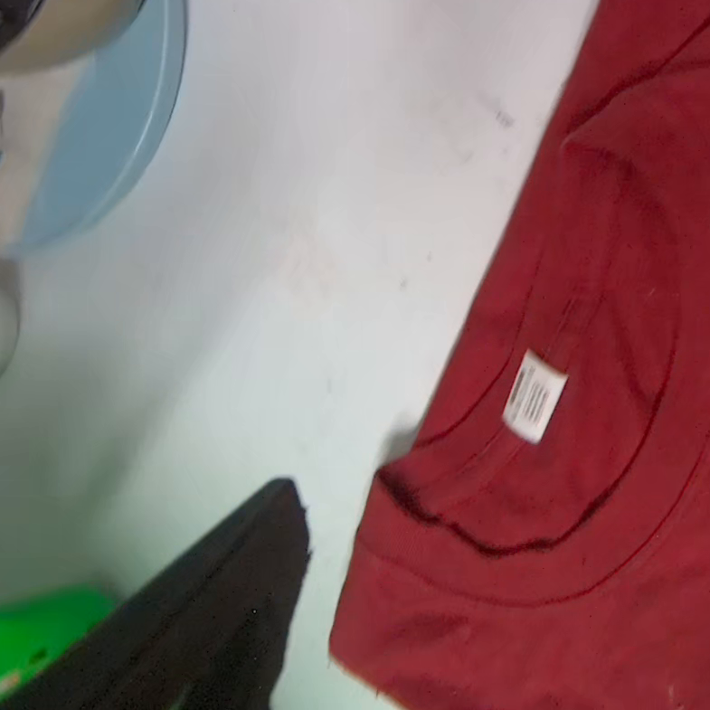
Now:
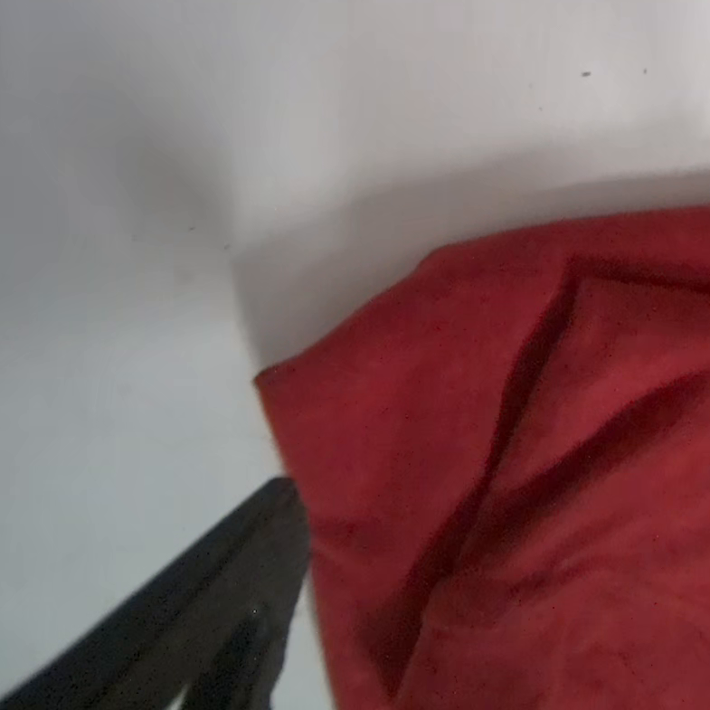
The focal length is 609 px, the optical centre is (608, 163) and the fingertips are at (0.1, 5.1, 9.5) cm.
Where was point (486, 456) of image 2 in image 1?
[679, 44]
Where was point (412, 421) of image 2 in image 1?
[656, 14]
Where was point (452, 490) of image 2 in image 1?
[656, 53]
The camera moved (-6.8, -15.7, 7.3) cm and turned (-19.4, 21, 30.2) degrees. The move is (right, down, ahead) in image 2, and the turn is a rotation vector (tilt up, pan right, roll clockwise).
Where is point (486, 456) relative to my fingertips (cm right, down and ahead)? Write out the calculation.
Same point in image 1: (679, 44)
Lens distortion: small
Without the rotation = (679, 44) rotated by (19.4, -21, -30.2) degrees = (308, -159)
Disparity in y = -159 - 456 = -615 px
Pixels from centre = -159 - 163 = -322 px
Depth = (focal length * move down - pixels from centre * move ahead) / disparity = (609 * (-15.7) - (-322) * 7.3) / (-615) = (-9561.3 - (-2350.6)) / (-615) = -7210.7 / (-615) = 11.7 cm
Right of the camera ~ -2.4 cm
Down from the camera ~ 5.3 cm
From the fingertips = (right, down, depth) - fingertips = (-2.4, 5.3, 11.7) - (0.1, 5.1, 9.5) = (-2.5, 0.2, 2.2) cm
Between the fingers? no
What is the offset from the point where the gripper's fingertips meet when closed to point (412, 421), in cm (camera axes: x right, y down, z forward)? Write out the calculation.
Same point in image 1: (656, 14)
Lens distortion: small
Without the rotation = (656, 14) rotated by (19.4, -21, -30.2) degrees = (258, -185)
Disparity in y = -185 - 421 = -606 px
Pixels from centre = -185 - 163 = -348 px
Depth = (focal length * move down - pixels from centre * move ahead) / disparity = (609 * (-15.7) - (-348) * 7.3) / (-606) = (-9561.3 - (-2540.4)) / (-606) = -7020.9 / (-606) = 11.6 cm
Right of the camera ~ -3.7 cm
Down from the camera ~ 4.6 cm
From the fingertips = (right, down, depth) - fingertips = (-3.7, 4.6, 11.6) - (0.1, 5.1, 9.5) = (-3.8, -0.5, 2.1) cm
Between the fingers? no
